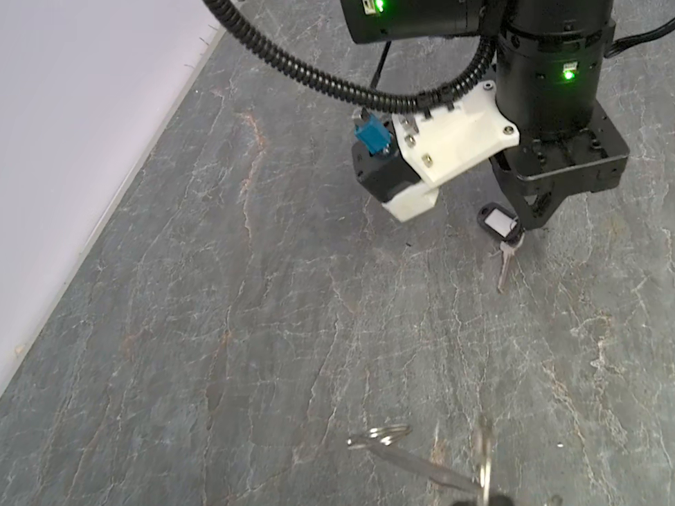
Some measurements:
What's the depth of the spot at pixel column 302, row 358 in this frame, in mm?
387 mm

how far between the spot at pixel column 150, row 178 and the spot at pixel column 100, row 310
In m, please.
0.153 m

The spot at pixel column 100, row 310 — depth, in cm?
52.1 cm

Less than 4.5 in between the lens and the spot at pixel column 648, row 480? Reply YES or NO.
NO

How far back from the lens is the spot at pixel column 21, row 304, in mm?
558 mm

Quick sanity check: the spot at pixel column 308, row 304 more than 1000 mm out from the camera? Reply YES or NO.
NO

